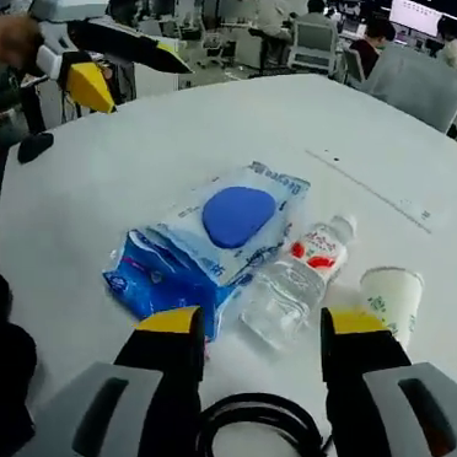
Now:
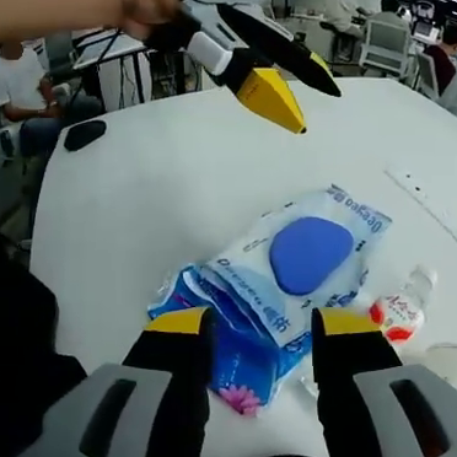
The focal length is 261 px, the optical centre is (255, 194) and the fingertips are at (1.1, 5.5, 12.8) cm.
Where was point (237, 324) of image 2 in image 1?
[179, 271]
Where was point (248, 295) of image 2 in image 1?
[186, 248]
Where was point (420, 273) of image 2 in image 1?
[340, 218]
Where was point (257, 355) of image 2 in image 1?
[198, 294]
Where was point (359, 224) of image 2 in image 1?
[279, 189]
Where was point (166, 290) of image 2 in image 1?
[117, 254]
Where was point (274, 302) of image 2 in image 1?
[210, 254]
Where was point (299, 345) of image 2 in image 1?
[235, 285]
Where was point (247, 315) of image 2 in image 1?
[187, 265]
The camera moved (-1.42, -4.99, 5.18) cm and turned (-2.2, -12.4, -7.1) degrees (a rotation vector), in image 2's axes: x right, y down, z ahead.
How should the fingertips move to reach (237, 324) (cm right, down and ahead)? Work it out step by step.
Match in image 1: (179, 271)
Lens distortion: too large to triangulate
Estimated depth ≈ 19.4 cm
Right of the camera ≈ -1.5 cm
Down from the camera ≈ 10.6 cm
Offset = (right, down, depth) - fingertips = (-1.5, 10.6, 19.4) - (1.1, 5.5, 12.8) = (-2.6, 5.1, 6.6) cm
If I closed now, would that point be between the fingertips? no
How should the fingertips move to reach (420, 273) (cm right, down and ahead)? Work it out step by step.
Match in image 1: (340, 218)
Lens distortion: too large to triangulate
Estimated depth ≈ 23.5 cm
Right of the camera ≈ 18.0 cm
Down from the camera ≈ 8.6 cm
Offset = (right, down, depth) - fingertips = (18.0, 8.6, 23.5) - (1.1, 5.5, 12.8) = (16.9, 3.1, 10.7) cm
If I closed now, would that point be between the fingertips? no
